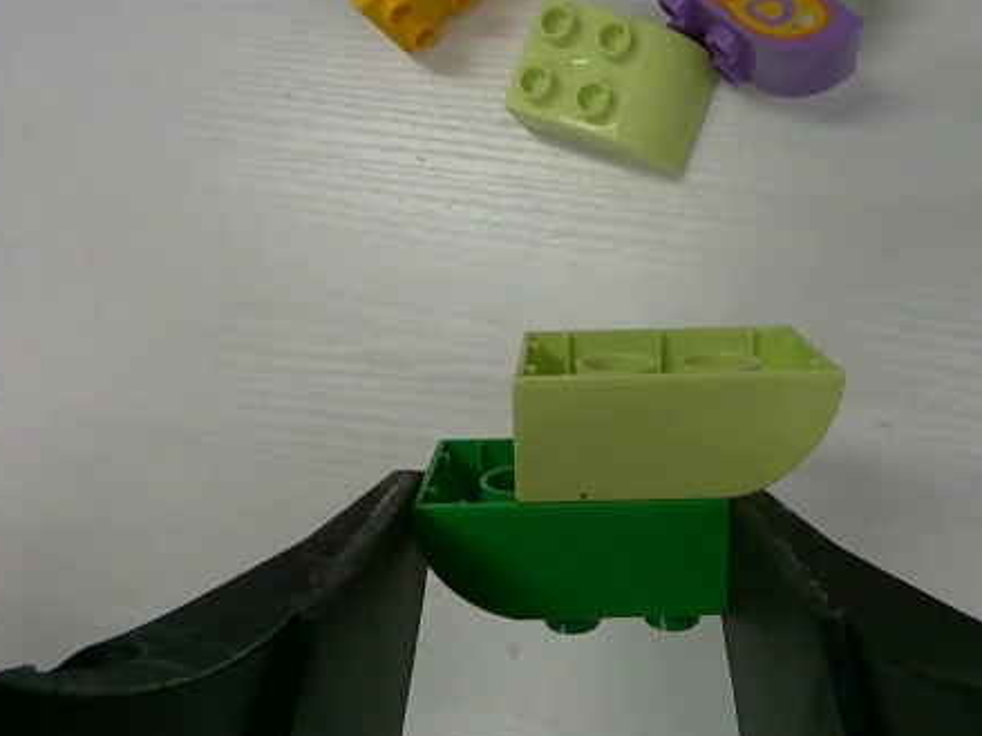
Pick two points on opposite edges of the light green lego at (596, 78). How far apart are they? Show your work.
Real size ≈ 5.0 cm
Edge pixels: (522, 55), (705, 113)
Size in pixels = √((705 - 522)² + (113 - 55)²) = 192 px
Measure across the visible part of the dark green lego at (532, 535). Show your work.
Real size ≈ 4.8 cm
Edge pixels: (416, 503), (724, 588)
Size in pixels = √((724 - 416)² + (588 - 503)²) = 320 px
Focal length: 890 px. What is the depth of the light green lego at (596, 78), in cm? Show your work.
Depth = focal length × real size / size in pixels = 890 × 5.0 / 192 = 23.2 cm
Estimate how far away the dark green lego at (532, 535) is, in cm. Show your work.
Depth = focal length × real size / size in pixels = 890 × 4.8 / 320 = 13.3 cm
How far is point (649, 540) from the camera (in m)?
0.131
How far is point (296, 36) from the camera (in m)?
0.266
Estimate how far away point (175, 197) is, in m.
0.275
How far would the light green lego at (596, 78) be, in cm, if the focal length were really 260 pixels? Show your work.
Depth = focal length × real size / size in pixels = 260 × 5.0 / 192 = 6.8 cm
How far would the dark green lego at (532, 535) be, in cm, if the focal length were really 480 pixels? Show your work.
Depth = focal length × real size / size in pixels = 480 × 4.8 / 320 = 7.2 cm
